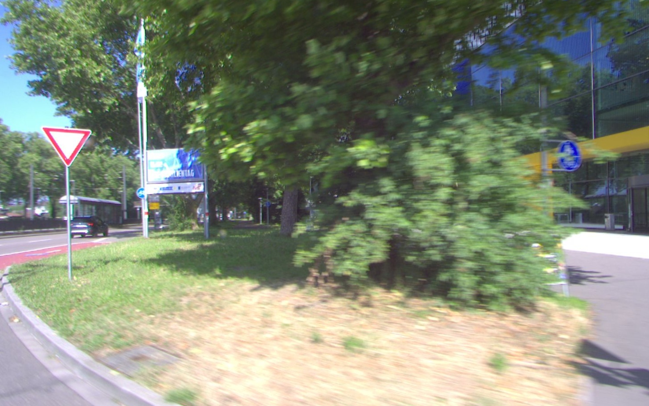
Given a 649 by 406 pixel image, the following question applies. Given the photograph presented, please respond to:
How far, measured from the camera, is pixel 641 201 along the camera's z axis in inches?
1003

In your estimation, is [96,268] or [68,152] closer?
[68,152]

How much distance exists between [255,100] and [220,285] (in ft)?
10.0

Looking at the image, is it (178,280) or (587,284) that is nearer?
(178,280)

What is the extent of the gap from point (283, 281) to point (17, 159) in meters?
83.8

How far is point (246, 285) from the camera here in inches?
293

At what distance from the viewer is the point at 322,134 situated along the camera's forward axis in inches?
237

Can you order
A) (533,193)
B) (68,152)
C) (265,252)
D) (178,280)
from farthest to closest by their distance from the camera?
(265,252)
(68,152)
(178,280)
(533,193)

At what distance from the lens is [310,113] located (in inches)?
232

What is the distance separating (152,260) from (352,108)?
7788 mm

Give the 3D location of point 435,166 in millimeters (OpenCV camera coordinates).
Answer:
(1364, -426, 5252)

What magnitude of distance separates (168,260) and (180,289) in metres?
4.34

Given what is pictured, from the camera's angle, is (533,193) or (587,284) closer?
(533,193)

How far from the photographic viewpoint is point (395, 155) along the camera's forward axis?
18.3ft

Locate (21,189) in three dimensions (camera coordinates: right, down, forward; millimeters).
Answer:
(-51871, -2272, 79332)

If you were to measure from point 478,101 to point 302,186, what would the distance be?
308 cm

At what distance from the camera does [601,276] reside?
10.9m

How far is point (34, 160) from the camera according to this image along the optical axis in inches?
2975

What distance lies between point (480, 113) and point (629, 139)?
67.6ft

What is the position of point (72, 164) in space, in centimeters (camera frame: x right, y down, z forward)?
(-508, -75, 929)

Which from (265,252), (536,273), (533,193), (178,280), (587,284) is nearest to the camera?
(536,273)

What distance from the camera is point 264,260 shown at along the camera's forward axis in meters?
12.2

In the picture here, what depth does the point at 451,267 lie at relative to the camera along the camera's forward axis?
583 cm
